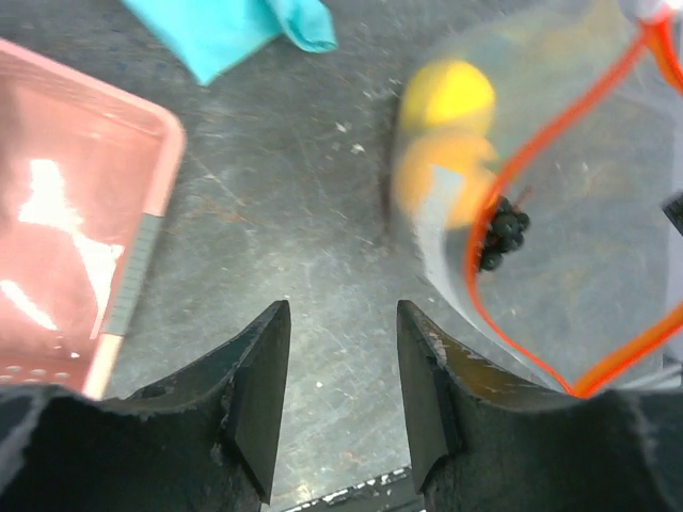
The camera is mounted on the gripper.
The distance from the camera to the spot at pixel (235, 415) comes out to 3.0 inches.
The direct distance between the spot at pixel (596, 197) and the spot at pixel (638, 258) works out to 5.1 inches.
From the viewpoint of this photo, the spot at pixel (406, 443) is 18.2 inches away.
